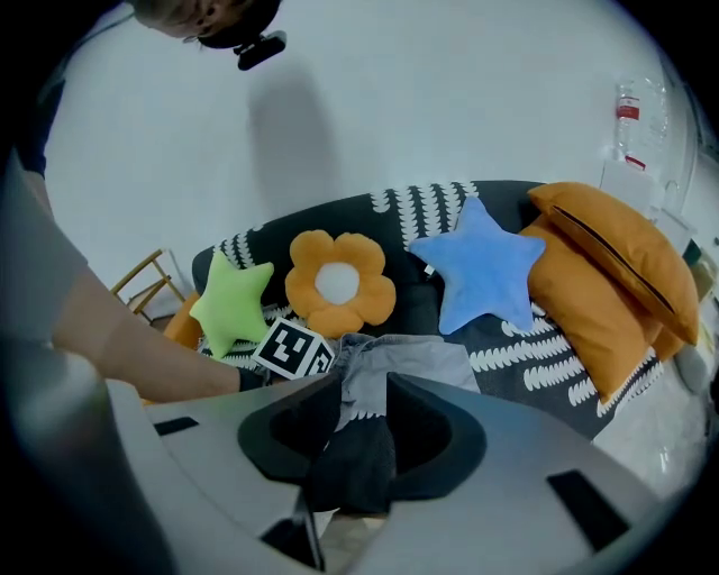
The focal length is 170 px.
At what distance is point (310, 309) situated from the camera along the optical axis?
0.457 metres

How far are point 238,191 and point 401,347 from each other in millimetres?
681

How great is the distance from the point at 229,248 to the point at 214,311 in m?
0.223

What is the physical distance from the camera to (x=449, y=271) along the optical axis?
14.61 inches

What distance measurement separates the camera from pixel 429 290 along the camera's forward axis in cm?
49.2

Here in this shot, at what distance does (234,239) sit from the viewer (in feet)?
1.641

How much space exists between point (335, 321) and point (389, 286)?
0.170 m

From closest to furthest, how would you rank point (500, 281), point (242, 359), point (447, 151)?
1. point (500, 281)
2. point (447, 151)
3. point (242, 359)

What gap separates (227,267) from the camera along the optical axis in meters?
0.489

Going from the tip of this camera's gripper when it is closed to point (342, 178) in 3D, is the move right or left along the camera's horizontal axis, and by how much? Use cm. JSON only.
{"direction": "left", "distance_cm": 5.3}

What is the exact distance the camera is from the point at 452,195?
1.323 feet

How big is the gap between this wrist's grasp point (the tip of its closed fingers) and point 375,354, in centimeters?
30.8

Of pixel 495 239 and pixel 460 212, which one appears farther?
pixel 460 212

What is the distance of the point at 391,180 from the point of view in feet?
1.444

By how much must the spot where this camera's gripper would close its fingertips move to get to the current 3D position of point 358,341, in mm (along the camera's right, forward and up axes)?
(-3, 300, -79)

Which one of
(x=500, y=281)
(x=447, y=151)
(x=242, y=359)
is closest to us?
(x=500, y=281)

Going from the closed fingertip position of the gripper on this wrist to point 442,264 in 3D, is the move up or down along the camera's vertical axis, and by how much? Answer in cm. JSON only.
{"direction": "up", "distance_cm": 10.9}

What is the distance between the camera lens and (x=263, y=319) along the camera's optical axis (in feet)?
1.684

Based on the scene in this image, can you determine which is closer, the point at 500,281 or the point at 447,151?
the point at 500,281

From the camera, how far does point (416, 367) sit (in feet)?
1.141

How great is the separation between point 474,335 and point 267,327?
1.968ft

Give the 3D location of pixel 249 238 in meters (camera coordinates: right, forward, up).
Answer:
(-0.372, 0.490, 0.163)

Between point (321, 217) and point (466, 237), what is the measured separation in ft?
1.251

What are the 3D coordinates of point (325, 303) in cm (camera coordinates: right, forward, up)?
(-10.4, 46.0, -4.3)

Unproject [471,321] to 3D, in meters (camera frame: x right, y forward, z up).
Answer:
(0.270, 0.381, -0.084)

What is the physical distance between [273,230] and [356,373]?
46.9cm
